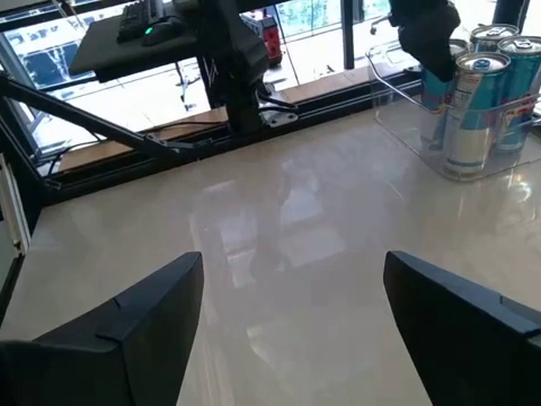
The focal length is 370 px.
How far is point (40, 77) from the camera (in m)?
2.987
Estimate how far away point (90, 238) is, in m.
0.512
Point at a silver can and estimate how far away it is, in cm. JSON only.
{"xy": [488, 34], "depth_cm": 43.4}
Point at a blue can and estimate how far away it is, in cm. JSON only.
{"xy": [480, 77], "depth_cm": 38.3}
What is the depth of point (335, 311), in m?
0.356
